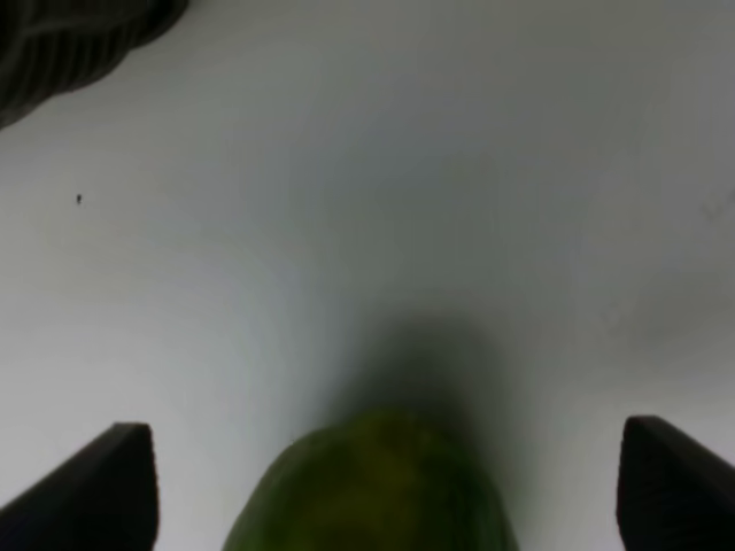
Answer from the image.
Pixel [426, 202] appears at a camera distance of 15.0 centimeters.
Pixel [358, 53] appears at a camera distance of 14.4 centimeters.
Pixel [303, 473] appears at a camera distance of 13.0 centimeters.
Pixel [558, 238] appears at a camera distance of 14.6 centimeters.
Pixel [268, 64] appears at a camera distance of 14.9 centimeters.
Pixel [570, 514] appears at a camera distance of 16.2 centimeters.
